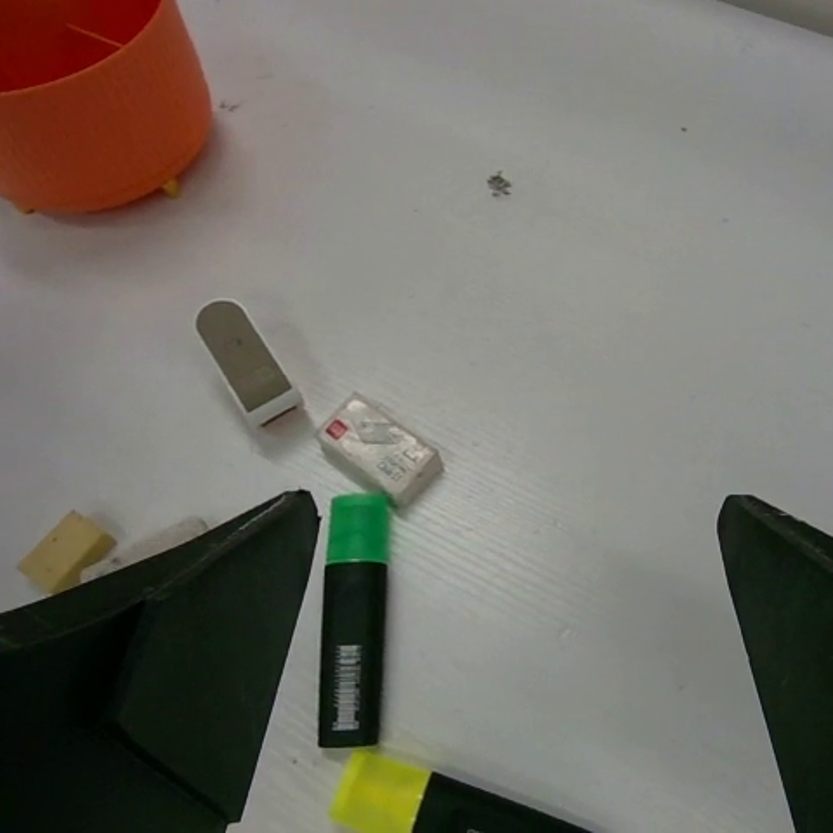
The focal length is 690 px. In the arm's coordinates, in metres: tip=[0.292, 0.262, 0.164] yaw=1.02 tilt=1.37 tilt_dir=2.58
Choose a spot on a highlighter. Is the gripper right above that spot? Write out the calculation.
Highlighter: pixel (354, 577)
Going straight down, the gripper lands at: (513, 652)
Gap right in the picture ~ -0.068 m
Gap up in the picture ~ 0.028 m
Picture right, in the arm's axes = (cos(yaw), sin(yaw)) = (cos(1.02), sin(1.02)) = (0.523, 0.852)
Picture up, in the arm's axes = (-sin(yaw), cos(yaw)) = (-0.852, 0.523)
Move = gap right * picture right + gap up * picture up = -0.068 * (0.523, 0.852) + 0.028 * (-0.852, 0.523) = (-0.059, -0.043) m
New position = tip + move = (0.292, 0.262) + (-0.059, -0.043) = (0.233, 0.219) m
Distance to move = sqrt((-0.059)**2 + (-0.043)**2) = 0.073 m
Lined up (within 0.02 m)? 0.073 >= 0.02, so no
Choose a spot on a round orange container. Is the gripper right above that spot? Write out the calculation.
Round orange container: pixel (85, 91)
Going straight down, the gripper lands at: (513, 652)
Gap right in the picture ~ -0.211 m
Gap up in the picture ~ 0.248 m
Picture right, in the arm's axes = (cos(yaw), sin(yaw)) = (cos(1.02), sin(1.02)) = (0.523, 0.852)
Picture up, in the arm's axes = (-sin(yaw), cos(yaw)) = (-0.852, 0.523)
Move = gap right * picture right + gap up * picture up = -0.211 * (0.523, 0.852) + 0.248 * (-0.852, 0.523) = (-0.322, -0.050) m
New position = tip + move = (0.292, 0.262) + (-0.322, -0.050) = (-0.030, 0.212) m
Distance to move = sqrt((-0.322)**2 + (-0.050)**2) = 0.326 m
Lined up (within 0.02 m)? 0.326 >= 0.02, so no
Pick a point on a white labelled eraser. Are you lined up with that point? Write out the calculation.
White labelled eraser: pixel (370, 446)
Going straight down, the gripper lands at: (513, 652)
Gap right in the picture ~ -0.067 m
Gap up in the picture ~ 0.089 m
Picture right, in the arm's axes = (cos(yaw), sin(yaw)) = (cos(1.02), sin(1.02)) = (0.523, 0.852)
Picture up, in the arm's axes = (-sin(yaw), cos(yaw)) = (-0.852, 0.523)
Move = gap right * picture right + gap up * picture up = -0.067 * (0.523, 0.852) + 0.089 * (-0.852, 0.523) = (-0.111, -0.011) m
New position = tip + move = (0.292, 0.262) + (-0.111, -0.011) = (0.181, 0.251) m
Distance to move = sqrt((-0.111)**2 + (-0.011)**2) = 0.112 m
Lined up (within 0.02 m)? 0.112 >= 0.02, so no
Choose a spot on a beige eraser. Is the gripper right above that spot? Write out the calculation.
Beige eraser: pixel (77, 545)
Going straight down, the gripper lands at: (513, 652)
Gap right in the picture ~ -0.194 m
Gap up in the picture ~ 0.042 m
Picture right, in the arm's axes = (cos(yaw), sin(yaw)) = (cos(1.02), sin(1.02)) = (0.523, 0.852)
Picture up, in the arm's axes = (-sin(yaw), cos(yaw)) = (-0.852, 0.523)
Move = gap right * picture right + gap up * picture up = -0.194 * (0.523, 0.852) + 0.042 * (-0.852, 0.523) = (-0.137, -0.143) m
New position = tip + move = (0.292, 0.262) + (-0.137, -0.143) = (0.155, 0.119) m
Distance to move = sqrt((-0.137)**2 + (-0.143)**2) = 0.198 m
Lined up (within 0.02 m)? 0.198 >= 0.02, so no
